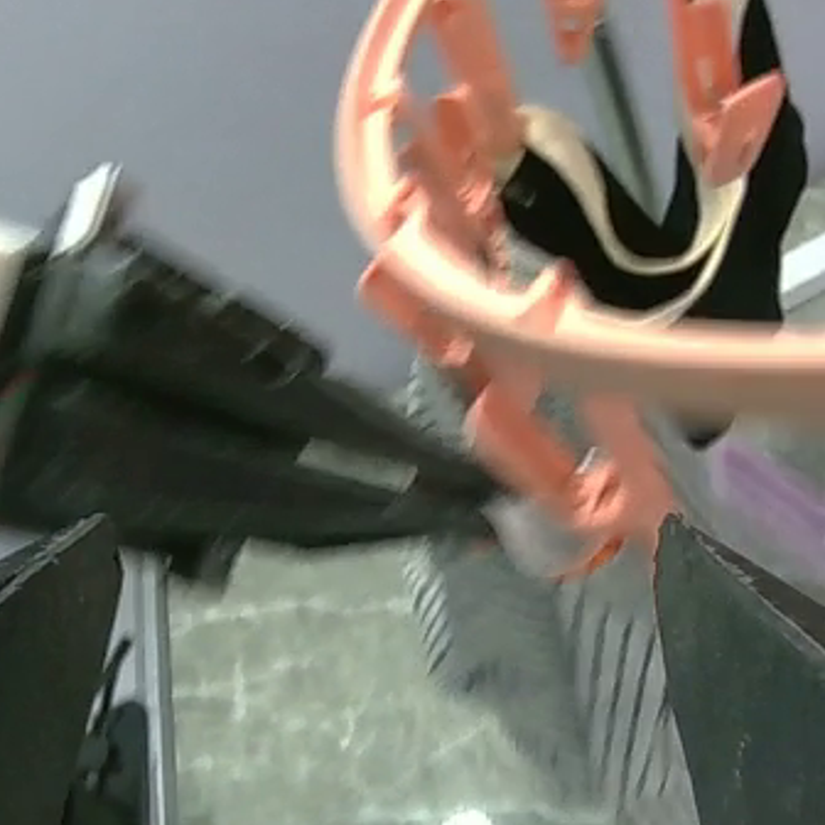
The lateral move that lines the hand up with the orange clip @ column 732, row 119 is 9 cm to the right.
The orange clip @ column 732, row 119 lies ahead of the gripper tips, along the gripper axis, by 15 cm.
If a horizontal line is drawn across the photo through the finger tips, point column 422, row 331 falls above it.
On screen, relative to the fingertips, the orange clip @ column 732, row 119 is higher.
